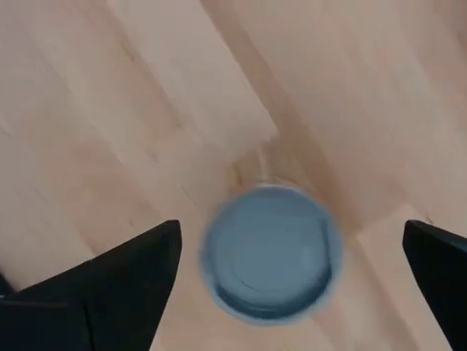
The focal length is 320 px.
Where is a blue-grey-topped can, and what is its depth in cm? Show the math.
Position in the image: (272, 247)
Endpoints: (209, 290), (334, 221)
Size in pixels = √((334 − 209)² + (290 − 221)²) = 143 px
True size ≈ 6.3 cm
Depth = focal length × true size / size in pixels = 320 × 6.3 / 143 = 14.1 cm
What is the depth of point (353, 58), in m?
0.186
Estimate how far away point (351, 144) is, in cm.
19.2
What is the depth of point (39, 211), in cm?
19.4
